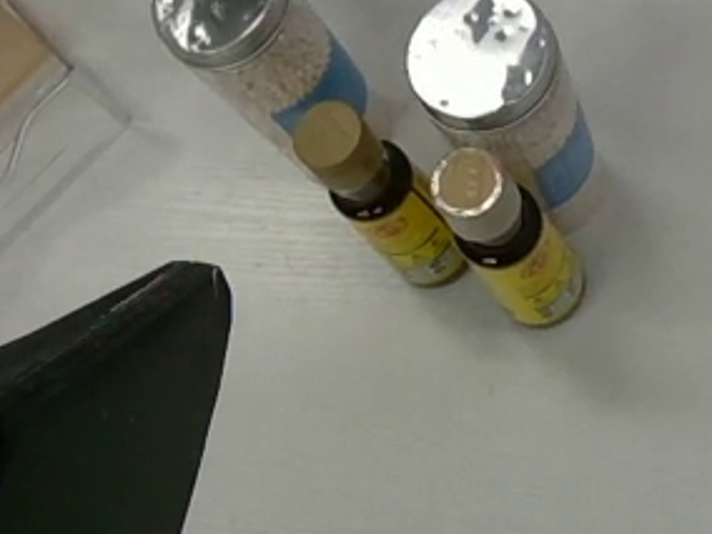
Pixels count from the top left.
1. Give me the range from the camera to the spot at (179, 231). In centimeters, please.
55.8cm from the camera.
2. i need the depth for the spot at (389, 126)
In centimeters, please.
It's roughly 53.1cm from the lens.
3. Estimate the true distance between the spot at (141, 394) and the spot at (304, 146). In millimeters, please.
About 254mm apart.
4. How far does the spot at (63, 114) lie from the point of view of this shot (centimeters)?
It's 61.0cm away.
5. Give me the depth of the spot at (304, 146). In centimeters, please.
37.2cm, roughly.
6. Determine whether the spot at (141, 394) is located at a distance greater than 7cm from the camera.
Yes.
